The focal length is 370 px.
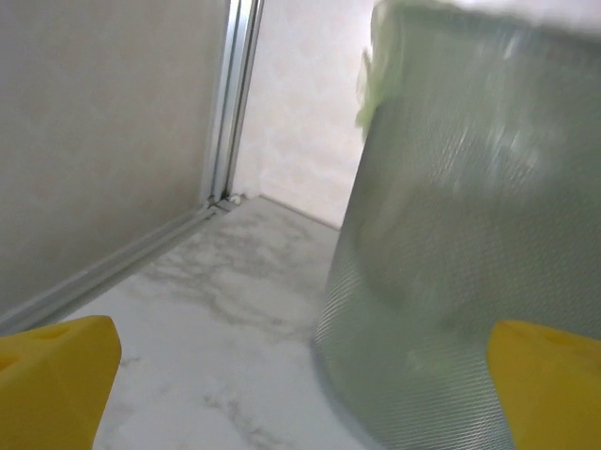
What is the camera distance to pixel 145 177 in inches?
17.63

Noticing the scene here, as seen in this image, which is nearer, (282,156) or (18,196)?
(18,196)

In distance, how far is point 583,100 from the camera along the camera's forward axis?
13.2 cm

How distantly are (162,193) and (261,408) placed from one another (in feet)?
1.044

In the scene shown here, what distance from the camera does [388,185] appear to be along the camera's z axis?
8.72 inches

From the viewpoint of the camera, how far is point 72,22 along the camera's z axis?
290 millimetres

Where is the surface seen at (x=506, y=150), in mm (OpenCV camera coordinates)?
(89, -31, 157)

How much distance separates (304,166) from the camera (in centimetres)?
54.5

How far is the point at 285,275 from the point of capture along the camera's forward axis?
1.419 ft

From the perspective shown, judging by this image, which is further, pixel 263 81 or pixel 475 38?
pixel 263 81

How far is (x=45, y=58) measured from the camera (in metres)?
0.283

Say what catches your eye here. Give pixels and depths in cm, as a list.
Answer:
- plastic liner [376, 75]: 23.4 cm

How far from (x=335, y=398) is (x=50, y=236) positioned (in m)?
0.307

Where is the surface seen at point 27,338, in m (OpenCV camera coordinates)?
(-0.058, 0.025, 0.078)

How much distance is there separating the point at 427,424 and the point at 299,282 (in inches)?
8.41

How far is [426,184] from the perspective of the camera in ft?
0.631

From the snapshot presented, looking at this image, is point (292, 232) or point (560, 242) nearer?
point (560, 242)

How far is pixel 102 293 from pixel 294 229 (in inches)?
10.29
